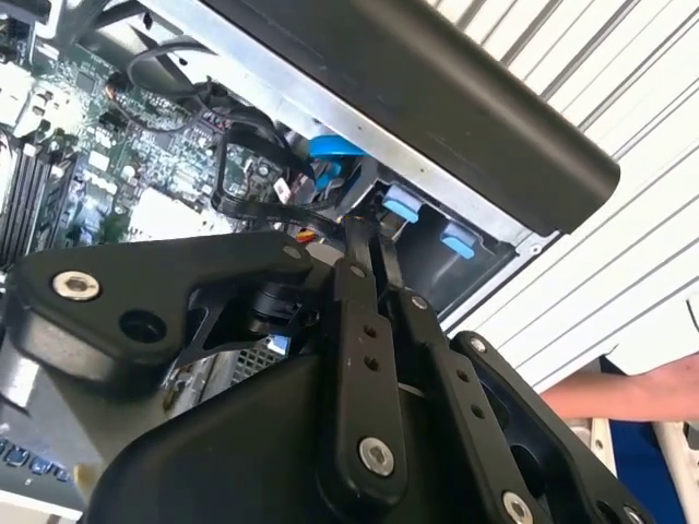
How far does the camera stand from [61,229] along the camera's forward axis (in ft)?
1.19

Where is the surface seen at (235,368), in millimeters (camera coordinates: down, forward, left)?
(69, 280, 74)

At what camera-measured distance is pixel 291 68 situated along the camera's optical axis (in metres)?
0.14

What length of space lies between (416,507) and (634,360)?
697 mm

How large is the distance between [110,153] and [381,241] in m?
0.27

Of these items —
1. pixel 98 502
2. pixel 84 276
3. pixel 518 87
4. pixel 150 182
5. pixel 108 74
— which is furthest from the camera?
pixel 150 182

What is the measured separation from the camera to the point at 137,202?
0.34 metres

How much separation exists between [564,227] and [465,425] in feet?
0.41

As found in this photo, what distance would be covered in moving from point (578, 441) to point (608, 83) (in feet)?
0.97

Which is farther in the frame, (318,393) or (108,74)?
(108,74)

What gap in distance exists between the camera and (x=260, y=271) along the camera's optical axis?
0.329 feet

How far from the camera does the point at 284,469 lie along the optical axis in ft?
0.21

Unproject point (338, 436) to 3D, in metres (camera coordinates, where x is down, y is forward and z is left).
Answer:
(0.026, 0.064, 0.002)

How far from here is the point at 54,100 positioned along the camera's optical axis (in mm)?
300

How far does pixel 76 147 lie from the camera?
32.0 cm

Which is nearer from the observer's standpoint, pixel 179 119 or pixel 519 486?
pixel 519 486

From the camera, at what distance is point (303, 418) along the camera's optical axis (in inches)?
2.89

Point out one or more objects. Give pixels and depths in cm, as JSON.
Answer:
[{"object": "ribbed table", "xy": [656, 218], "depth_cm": 35.8}, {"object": "computer case", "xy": [437, 97], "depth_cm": 14.6}]
